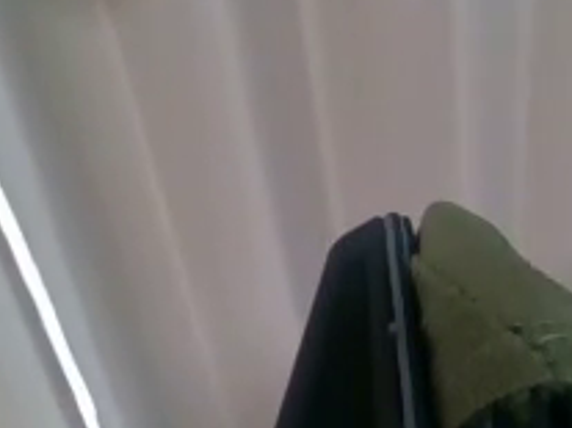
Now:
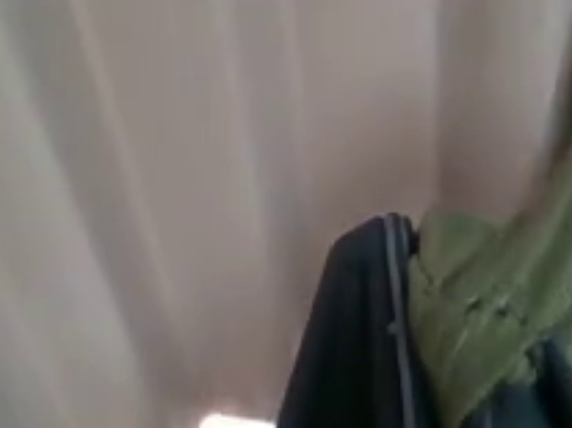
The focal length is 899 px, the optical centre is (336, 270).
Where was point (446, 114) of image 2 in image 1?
out of view
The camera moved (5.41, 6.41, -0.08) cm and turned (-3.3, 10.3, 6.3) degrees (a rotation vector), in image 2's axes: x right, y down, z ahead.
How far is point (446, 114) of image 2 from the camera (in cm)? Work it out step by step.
Same point in image 1: out of view, so can't triangulate
Estimated depth ≈ 101.0 cm
